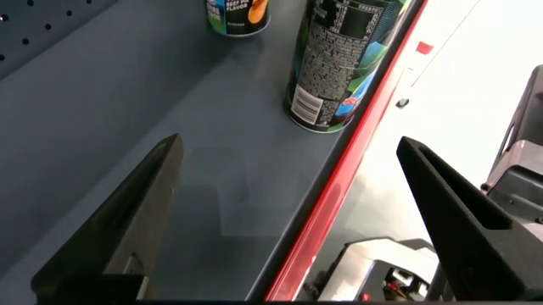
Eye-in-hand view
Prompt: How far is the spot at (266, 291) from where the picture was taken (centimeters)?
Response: approx. 19.0 centimeters

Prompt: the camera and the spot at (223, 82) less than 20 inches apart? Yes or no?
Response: yes

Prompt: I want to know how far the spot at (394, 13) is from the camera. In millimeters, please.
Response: approx. 159 millimeters

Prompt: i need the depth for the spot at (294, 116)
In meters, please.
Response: approx. 0.248 meters

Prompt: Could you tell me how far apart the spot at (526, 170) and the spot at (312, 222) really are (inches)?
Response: approx. 13.7 inches

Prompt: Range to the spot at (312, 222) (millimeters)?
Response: approx. 217 millimeters

